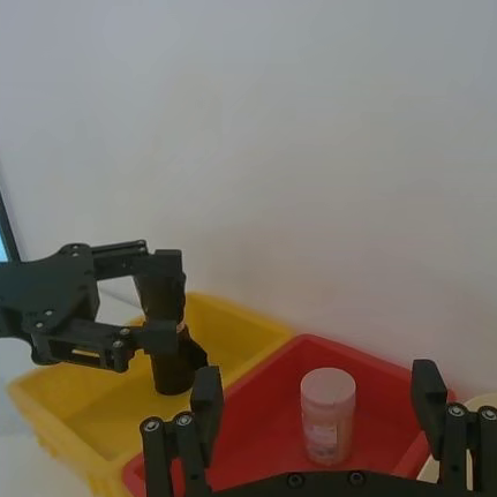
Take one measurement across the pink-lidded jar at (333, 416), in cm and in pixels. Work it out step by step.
True span ~ 4.4 cm
Edge pixels: (302, 416), (352, 416)
Span in the image = 352 - 302 = 50 px
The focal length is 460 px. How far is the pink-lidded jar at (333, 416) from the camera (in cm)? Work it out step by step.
Depth = focal length * true span / span in the image = 460 * 4.4 / 50 = 40.5 cm
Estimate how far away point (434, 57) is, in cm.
34.6
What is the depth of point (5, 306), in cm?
30.1
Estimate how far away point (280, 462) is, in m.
0.430
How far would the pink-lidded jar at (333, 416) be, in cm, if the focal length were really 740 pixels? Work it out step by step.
Depth = focal length * true span / span in the image = 740 * 4.4 / 50 = 65.1 cm
